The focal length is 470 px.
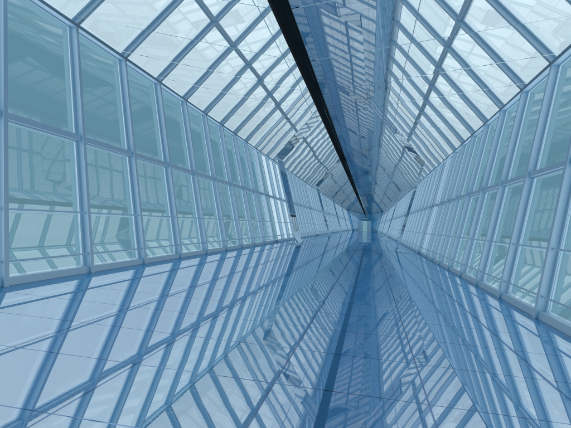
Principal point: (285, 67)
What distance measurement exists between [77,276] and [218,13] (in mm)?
4641

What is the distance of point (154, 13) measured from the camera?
7.37 m

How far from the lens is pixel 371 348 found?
4.32 metres

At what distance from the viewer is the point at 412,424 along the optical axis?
106 inches

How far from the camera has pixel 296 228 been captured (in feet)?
80.3

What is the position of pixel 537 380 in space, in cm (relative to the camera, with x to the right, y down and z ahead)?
(197, 246, 369)

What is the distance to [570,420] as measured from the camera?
9.60 feet

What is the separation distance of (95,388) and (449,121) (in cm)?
1282

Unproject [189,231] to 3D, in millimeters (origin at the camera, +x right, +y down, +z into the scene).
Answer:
(-5961, 10266, 29430)

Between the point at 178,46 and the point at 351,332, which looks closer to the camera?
the point at 351,332

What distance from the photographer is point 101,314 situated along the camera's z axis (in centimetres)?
487

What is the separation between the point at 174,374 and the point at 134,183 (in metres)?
7.54

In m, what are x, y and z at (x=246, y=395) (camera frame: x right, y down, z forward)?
(-0.24, 2.05, 2.94)

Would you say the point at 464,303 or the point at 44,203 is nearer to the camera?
the point at 464,303

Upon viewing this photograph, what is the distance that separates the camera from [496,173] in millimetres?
24104

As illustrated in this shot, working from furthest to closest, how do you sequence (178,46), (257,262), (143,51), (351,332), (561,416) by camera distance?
1. (257,262)
2. (143,51)
3. (178,46)
4. (351,332)
5. (561,416)

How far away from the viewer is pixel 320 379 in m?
3.34

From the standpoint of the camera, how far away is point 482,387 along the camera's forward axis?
343 cm

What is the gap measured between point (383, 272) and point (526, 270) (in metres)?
12.7

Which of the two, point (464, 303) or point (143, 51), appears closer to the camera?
point (464, 303)

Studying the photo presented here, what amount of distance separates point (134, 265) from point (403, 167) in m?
17.7

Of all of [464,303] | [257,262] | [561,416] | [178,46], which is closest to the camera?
[561,416]

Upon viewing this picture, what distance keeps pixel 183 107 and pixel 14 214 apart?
32.5 m
